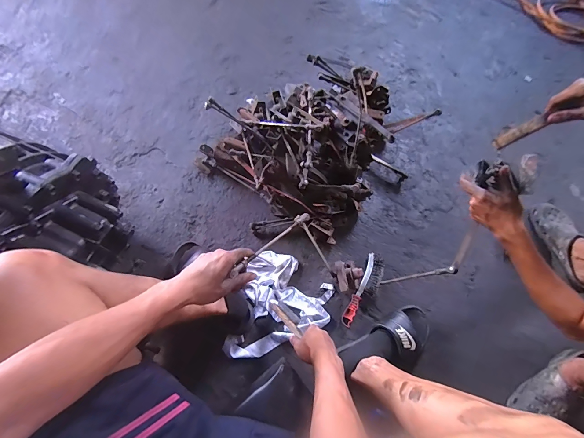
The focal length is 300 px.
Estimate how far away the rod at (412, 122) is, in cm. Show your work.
Edge pixels: (386, 129), (441, 113)
Actual span ≈ 19.8 cm
Apparent span = √((441 − 386)² + (129 − 113)²) = 57 px
Distance from the camera = focal length × actual span / apparent span = 300 × 19.8 / 57 = 104.2 cm
